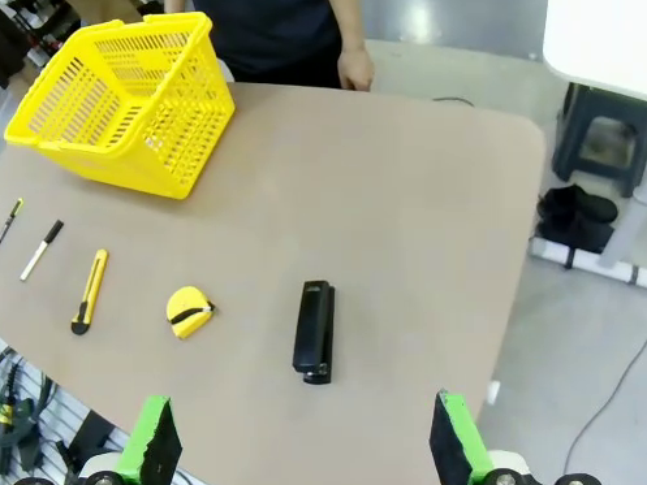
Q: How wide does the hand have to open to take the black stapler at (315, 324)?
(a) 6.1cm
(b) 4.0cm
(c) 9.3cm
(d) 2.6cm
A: b
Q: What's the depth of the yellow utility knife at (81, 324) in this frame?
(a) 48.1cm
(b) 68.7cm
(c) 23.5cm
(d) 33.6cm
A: b
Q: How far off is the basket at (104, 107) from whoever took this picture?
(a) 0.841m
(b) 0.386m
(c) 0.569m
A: a
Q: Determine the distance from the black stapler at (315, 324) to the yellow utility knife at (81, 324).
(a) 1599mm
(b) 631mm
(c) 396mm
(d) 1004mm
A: c
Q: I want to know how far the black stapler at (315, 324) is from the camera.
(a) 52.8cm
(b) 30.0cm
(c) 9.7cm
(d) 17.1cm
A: a
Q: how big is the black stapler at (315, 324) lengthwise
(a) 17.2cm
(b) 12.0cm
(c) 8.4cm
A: b
